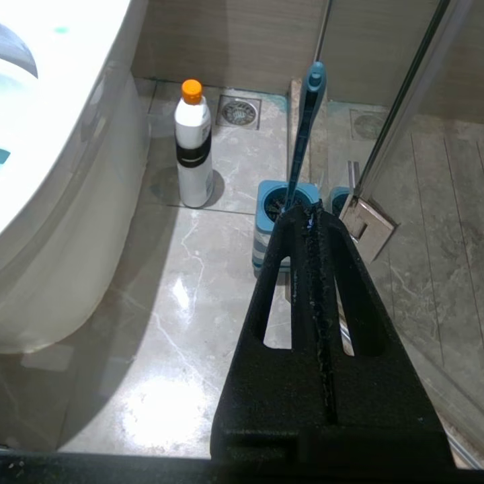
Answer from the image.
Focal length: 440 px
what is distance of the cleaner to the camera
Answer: 0.724 meters
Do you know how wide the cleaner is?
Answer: 0.062 meters
